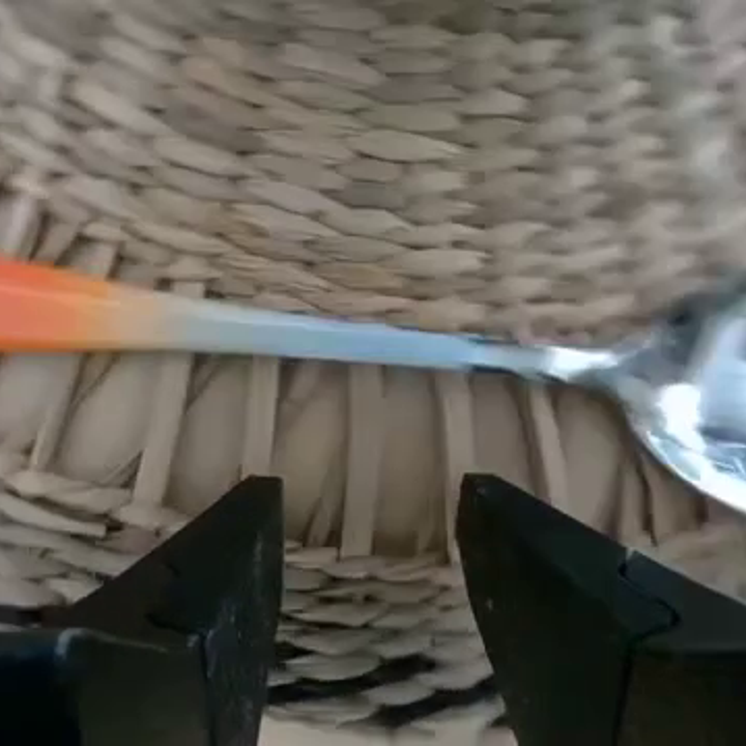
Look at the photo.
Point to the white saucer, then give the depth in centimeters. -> can't see any white saucer
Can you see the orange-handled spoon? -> yep
